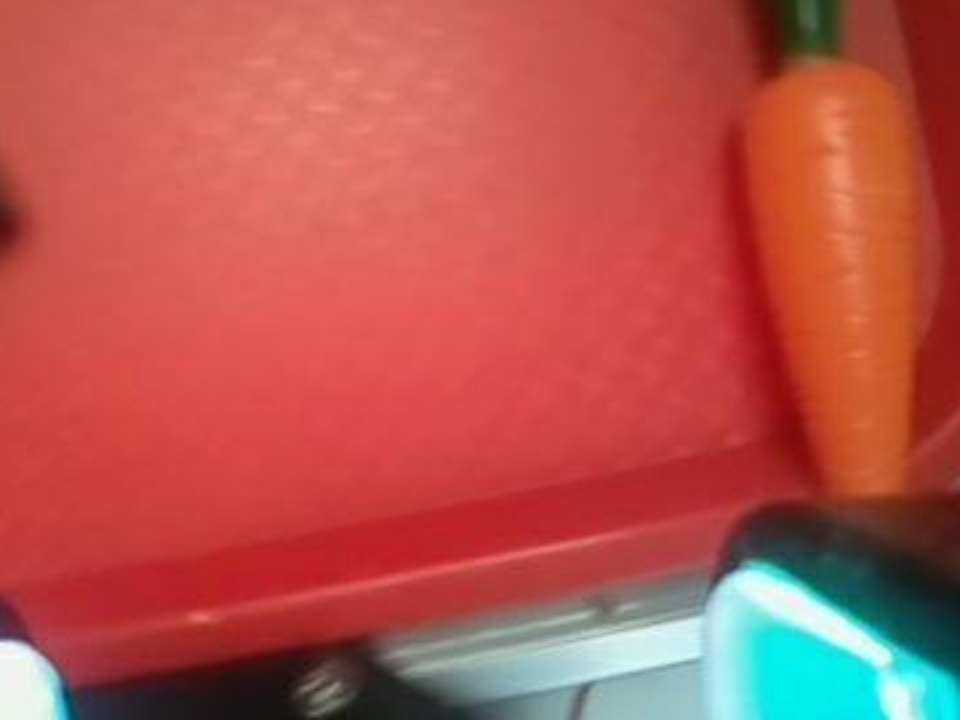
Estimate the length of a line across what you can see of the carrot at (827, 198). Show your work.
Actual size ≈ 3.1 cm
Opposite edges: (749, 202), (912, 195)
Size in pixels = √((912 − 749)² + (202 − 195)²) = 163 px
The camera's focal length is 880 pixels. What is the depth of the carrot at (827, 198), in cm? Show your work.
Depth = focal length × actual size ÷ size in pixels = 880 × 3.1 ÷ 163 = 16.7 cm
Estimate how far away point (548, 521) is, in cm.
17.6
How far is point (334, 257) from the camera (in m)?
0.188
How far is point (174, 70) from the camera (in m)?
0.188
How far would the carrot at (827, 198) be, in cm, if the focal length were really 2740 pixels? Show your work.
Depth = focal length × actual size ÷ size in pixels = 2740 × 3.1 ÷ 163 = 52.1 cm
